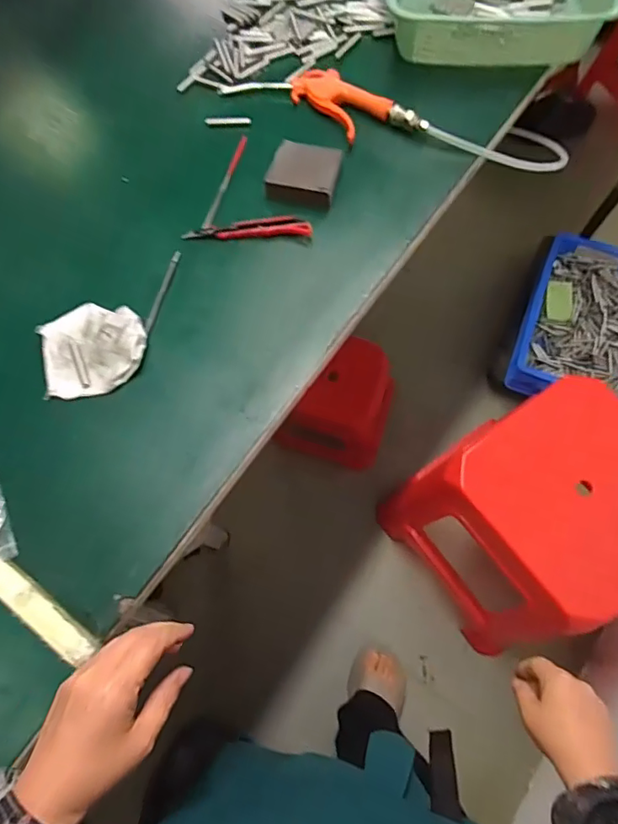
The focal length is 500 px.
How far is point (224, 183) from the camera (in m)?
0.641
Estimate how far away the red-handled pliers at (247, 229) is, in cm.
60.1
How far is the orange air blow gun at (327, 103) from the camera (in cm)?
66.8
